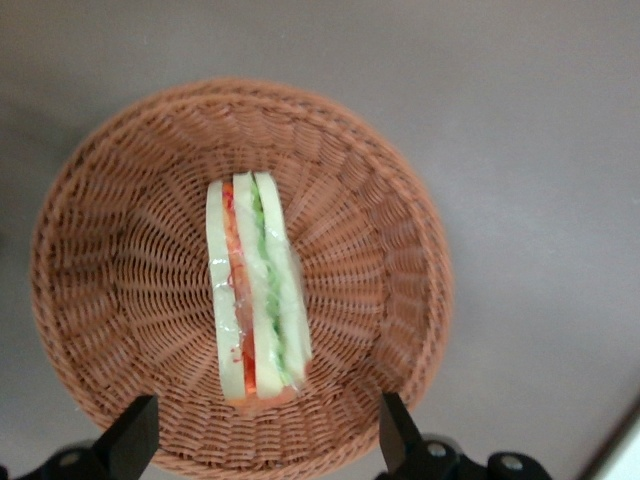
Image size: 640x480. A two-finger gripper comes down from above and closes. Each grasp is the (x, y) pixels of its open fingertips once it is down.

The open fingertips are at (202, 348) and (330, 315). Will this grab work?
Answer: Yes

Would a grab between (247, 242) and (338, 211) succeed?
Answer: No

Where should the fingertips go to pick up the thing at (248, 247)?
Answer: [[210, 328], [310, 299]]

